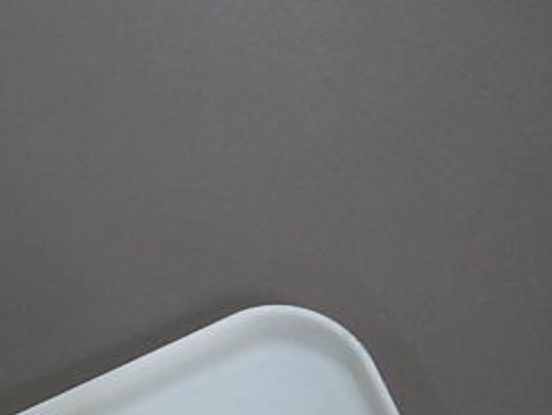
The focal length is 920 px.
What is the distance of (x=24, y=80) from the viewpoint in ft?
1.096

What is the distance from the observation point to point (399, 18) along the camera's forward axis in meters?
0.346

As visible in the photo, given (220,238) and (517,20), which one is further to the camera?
(517,20)

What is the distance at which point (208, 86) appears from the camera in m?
0.337

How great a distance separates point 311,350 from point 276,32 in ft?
0.377

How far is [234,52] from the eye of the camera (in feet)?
1.115

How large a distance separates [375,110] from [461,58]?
0.035 metres

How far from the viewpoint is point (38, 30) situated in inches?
13.34

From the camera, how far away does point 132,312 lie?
31.6 centimetres

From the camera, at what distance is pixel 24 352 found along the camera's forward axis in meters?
0.311

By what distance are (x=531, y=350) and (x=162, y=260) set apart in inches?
5.04

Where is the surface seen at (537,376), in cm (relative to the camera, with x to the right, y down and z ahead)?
(8.7, 5.7, 31.7)

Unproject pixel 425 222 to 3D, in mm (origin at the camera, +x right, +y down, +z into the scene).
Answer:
(51, 6, 328)

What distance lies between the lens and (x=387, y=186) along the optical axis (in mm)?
331

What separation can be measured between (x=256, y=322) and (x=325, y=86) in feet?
0.290

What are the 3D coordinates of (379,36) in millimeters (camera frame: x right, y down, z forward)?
(36, -60, 344)

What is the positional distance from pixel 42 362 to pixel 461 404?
143 millimetres

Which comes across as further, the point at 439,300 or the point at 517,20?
the point at 517,20

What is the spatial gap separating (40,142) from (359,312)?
0.128 metres

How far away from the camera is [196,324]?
31.6 cm
